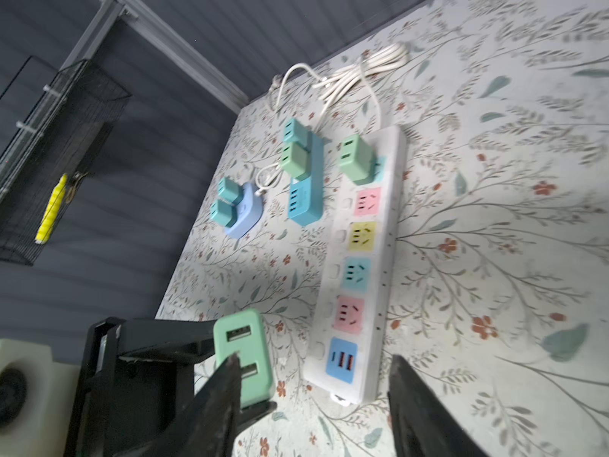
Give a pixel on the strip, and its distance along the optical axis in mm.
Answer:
(361, 277), 280 mm

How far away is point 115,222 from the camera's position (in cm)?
67.4

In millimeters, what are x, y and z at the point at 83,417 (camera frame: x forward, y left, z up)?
(145, 119, -95)

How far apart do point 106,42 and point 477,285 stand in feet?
2.988

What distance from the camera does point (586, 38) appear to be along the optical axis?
233 mm

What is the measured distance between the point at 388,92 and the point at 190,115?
0.632m

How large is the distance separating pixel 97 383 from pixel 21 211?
24.37 inches

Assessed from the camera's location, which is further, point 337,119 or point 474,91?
point 337,119

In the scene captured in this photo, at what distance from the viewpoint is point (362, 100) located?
435 mm

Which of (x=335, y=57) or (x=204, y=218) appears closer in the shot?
(x=335, y=57)

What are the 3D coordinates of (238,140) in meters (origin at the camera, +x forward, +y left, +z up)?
(0.767, 0.194, 0.246)

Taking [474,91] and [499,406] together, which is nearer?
[499,406]

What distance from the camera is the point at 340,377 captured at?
25.8cm

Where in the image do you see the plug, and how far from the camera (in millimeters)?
(241, 347), 134 millimeters

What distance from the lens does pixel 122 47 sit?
2.198 ft

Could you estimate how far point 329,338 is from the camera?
0.282 meters

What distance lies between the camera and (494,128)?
0.264 metres

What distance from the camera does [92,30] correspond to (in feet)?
2.019

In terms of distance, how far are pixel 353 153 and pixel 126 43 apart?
745mm
